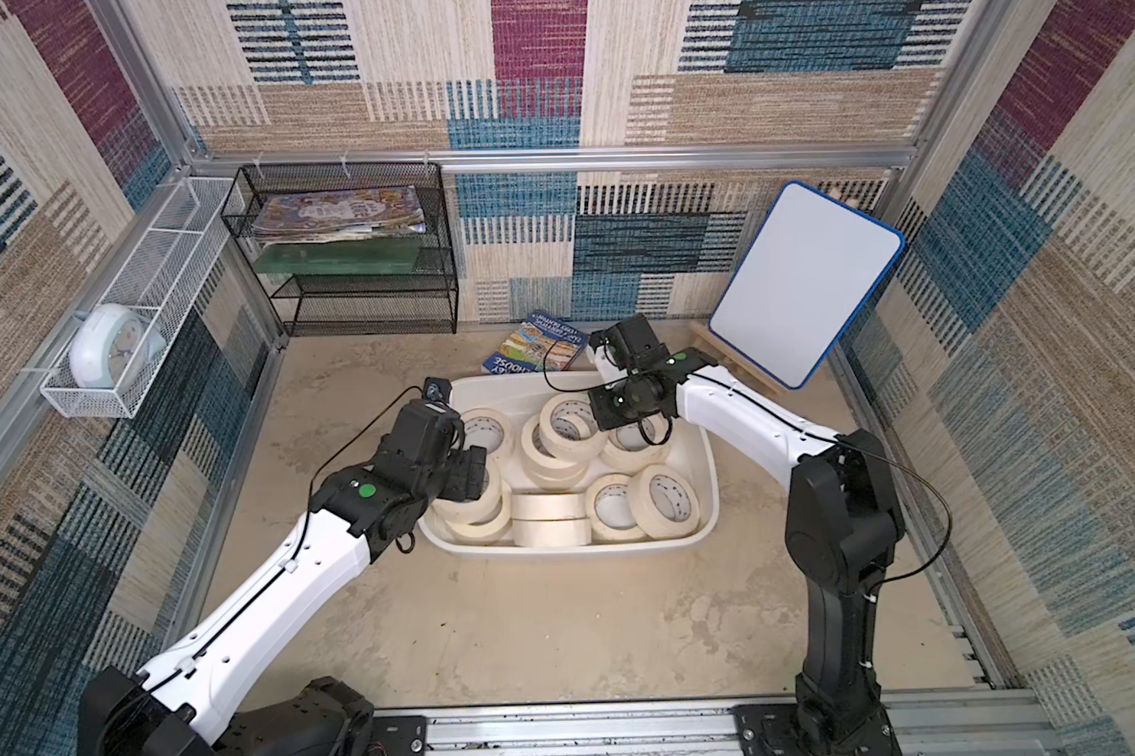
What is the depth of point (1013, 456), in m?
0.811
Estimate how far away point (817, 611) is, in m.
0.606
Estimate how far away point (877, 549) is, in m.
0.546
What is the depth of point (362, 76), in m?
0.868
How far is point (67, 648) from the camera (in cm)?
70.4
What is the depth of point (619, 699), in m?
0.791
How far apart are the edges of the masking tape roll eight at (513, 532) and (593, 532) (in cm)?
11.7
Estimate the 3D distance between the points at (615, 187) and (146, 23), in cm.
74.2
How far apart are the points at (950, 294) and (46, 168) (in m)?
1.273
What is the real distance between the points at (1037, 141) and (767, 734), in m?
0.849
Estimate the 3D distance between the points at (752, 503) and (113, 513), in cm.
95.2
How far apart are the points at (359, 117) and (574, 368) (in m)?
0.585
